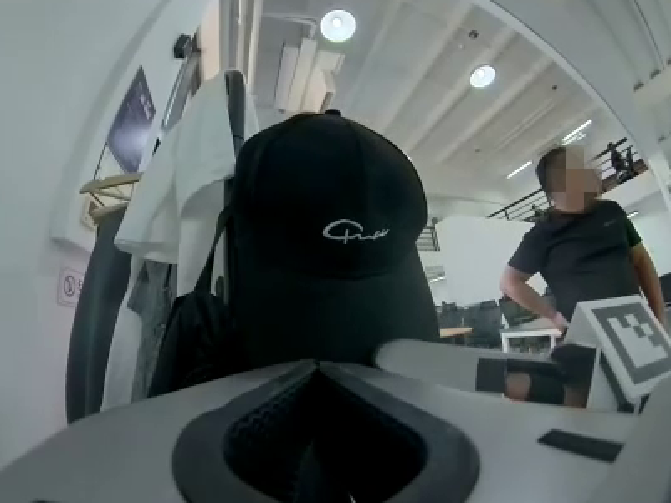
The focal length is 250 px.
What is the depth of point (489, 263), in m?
5.131
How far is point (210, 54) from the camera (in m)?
2.856
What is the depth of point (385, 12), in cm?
336.5
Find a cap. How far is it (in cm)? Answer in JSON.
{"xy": [330, 209], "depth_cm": 17.7}
